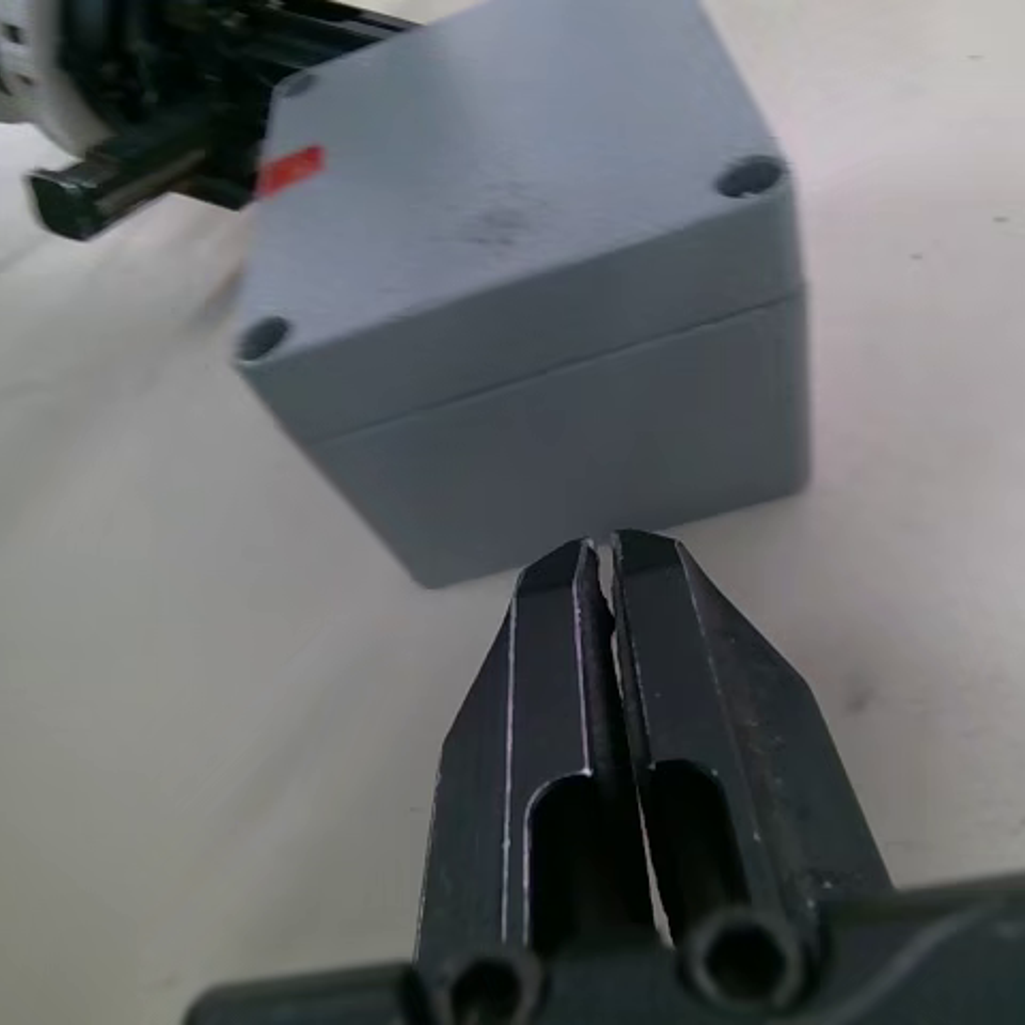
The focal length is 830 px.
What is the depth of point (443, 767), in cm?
6.9
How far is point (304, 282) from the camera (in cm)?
10.2
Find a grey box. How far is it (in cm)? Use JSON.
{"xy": [526, 329], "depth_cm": 9.7}
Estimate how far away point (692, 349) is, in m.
0.10
